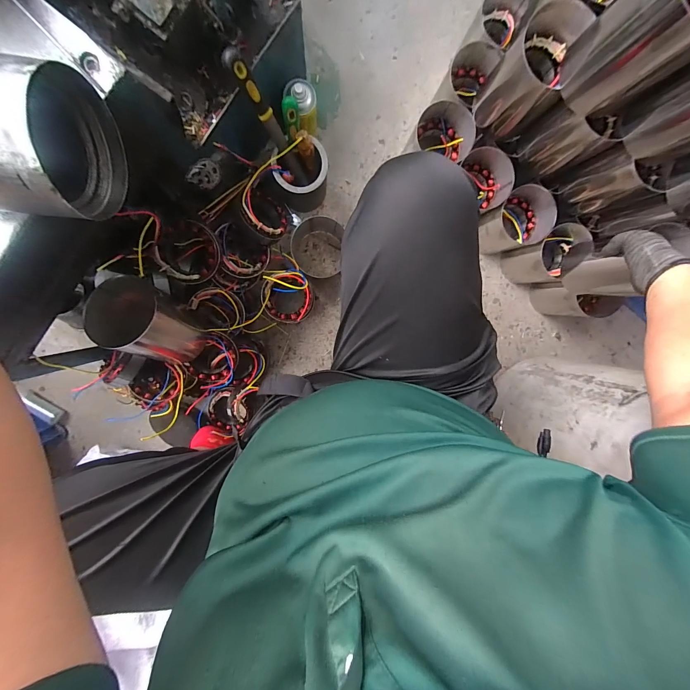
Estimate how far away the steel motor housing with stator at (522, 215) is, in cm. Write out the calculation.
Endpoints: (480, 219), (556, 219)
Physical size ≈ 18.4 cm
Size in the image = 556 − 480 = 76 px
Focal length ≈ 310 px
Depth = focal length × physical size ÷ size in the image = 310 × 18.4 ÷ 76 = 75.1 cm
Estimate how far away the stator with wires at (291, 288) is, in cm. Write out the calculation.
Endpoints: (288, 270), (288, 324)
Physical size ≈ 13.2 cm
Size in the image = 324 − 270 = 54 px
Depth = focal length × physical size ÷ size in the image = 310 × 13.2 ÷ 54 = 75.8 cm
